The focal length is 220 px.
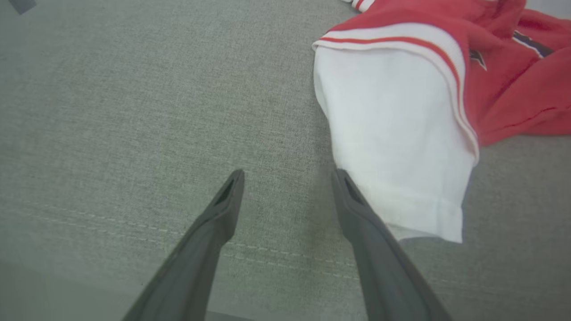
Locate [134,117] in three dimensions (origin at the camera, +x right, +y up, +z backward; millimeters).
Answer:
(-102, 35, -143)

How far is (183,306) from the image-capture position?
55mm

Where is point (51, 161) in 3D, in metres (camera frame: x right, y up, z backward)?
(-0.150, 0.005, -0.131)

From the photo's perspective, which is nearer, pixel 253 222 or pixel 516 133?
pixel 253 222

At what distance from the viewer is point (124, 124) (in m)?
0.141

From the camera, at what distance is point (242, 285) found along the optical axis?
12.0 centimetres

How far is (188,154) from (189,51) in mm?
89

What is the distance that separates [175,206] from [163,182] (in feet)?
0.057

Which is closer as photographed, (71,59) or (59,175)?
(59,175)

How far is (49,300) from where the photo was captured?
0.111 metres

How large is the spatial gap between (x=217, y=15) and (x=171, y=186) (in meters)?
0.159

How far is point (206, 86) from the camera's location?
0.508 feet

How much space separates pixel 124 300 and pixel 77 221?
54mm

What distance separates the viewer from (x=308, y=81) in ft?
0.536

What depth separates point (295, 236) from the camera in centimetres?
12.9

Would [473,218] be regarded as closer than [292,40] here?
Yes

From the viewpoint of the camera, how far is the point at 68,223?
0.398ft
